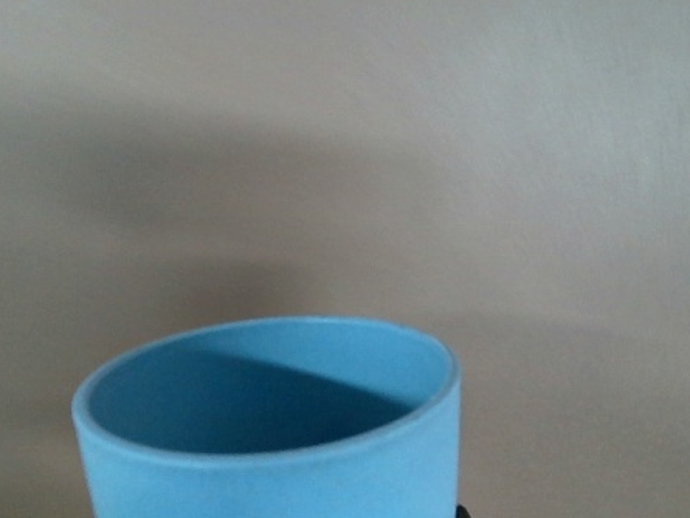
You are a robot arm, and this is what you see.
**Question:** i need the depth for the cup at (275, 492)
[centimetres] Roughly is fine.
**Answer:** Maybe 9 centimetres.

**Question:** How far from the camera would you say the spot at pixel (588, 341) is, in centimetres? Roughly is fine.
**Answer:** Approximately 23 centimetres.

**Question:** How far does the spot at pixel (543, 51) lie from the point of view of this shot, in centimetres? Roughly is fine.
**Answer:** 21 centimetres or so.

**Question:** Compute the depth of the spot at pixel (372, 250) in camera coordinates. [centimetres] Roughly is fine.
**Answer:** 23 centimetres or so.

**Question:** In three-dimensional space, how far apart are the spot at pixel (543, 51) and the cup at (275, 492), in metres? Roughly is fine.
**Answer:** 0.18 metres

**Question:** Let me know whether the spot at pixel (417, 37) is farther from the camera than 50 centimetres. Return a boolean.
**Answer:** False

